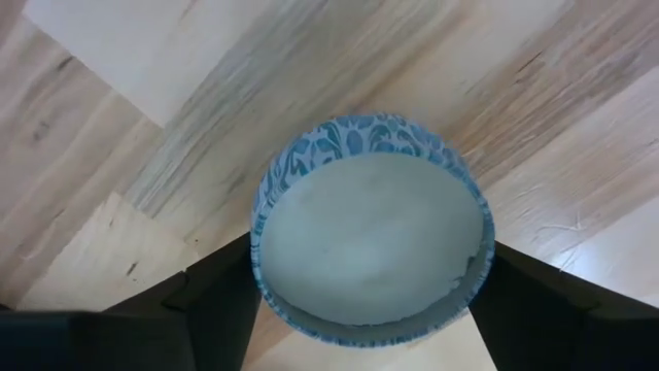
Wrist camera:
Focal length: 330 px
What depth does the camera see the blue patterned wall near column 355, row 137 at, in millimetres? I'd estimate 75 mm.
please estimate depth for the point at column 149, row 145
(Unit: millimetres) Maybe 104 mm.
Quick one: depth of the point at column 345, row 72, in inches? It's 3.8 in away.
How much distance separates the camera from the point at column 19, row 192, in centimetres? I'd estimate 10.9 cm.
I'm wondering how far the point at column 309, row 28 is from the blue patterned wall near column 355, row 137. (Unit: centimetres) I get 3.7 cm.
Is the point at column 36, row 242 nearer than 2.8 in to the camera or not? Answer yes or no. No.
